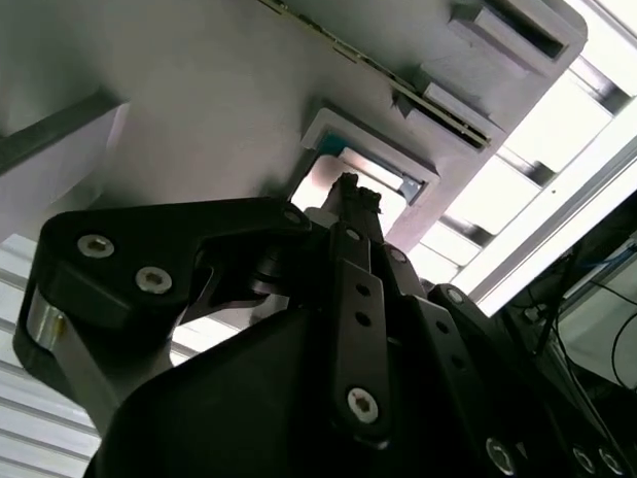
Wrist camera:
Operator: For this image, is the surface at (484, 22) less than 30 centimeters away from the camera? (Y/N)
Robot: Y
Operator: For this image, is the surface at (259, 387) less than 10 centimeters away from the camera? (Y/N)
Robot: Y
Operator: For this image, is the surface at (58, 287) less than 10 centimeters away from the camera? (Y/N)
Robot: Y
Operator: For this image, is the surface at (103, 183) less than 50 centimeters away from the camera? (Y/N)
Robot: Y
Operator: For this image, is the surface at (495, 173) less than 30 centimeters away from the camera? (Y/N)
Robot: Y
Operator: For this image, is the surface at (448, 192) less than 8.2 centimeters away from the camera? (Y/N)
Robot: N
